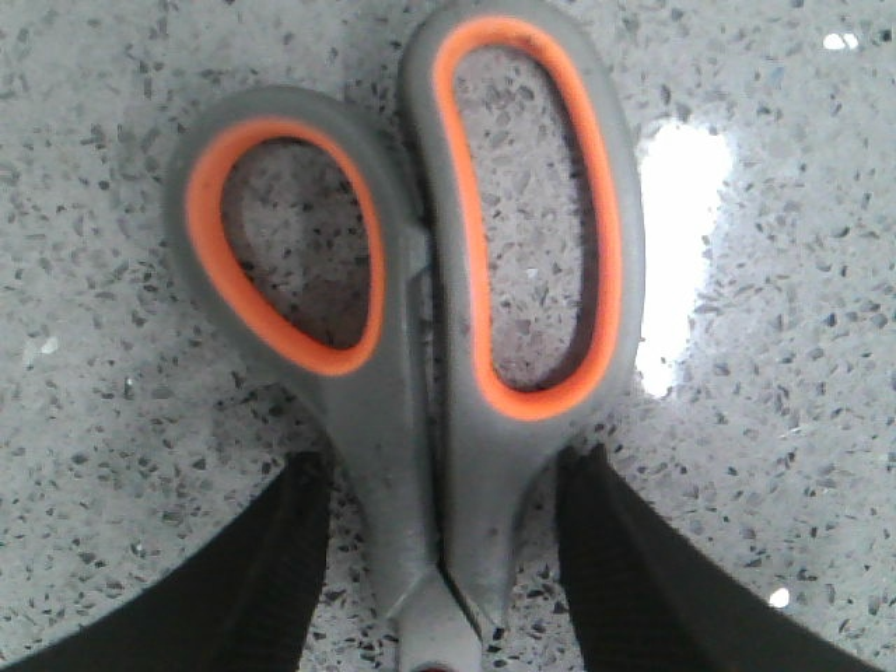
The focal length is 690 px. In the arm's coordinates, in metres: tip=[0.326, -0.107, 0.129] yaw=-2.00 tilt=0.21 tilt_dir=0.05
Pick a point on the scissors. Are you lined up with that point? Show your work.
Scissors: pixel (440, 570)
Spot straight below the gripper: (447, 500)
Error right in the picture ≈ 0.000 m
Error up in the picture ≈ -0.013 m
Picture right, in the arm's axes = (cos(yaw), sin(yaw)) = (cos(-2.00), sin(-2.00)) = (-0.416, -0.909)
Picture up, in the arm's axes = (-sin(yaw), cos(yaw)) = (0.909, -0.416)
Move = error right * picture right + error up * picture up = 0.000 * (-0.416, -0.909) + (-0.013) * (0.909, -0.416) = (-0.012, 0.005) m
New position = tip + move = (0.326, -0.107) + (-0.012, 0.005) = (0.314, -0.102) m
Length of the move = sqrt((-0.012)^2 + 0.005^2) = 0.013 m
Lined up (within 0.02 m)? 0.013 < 0.02, so yes
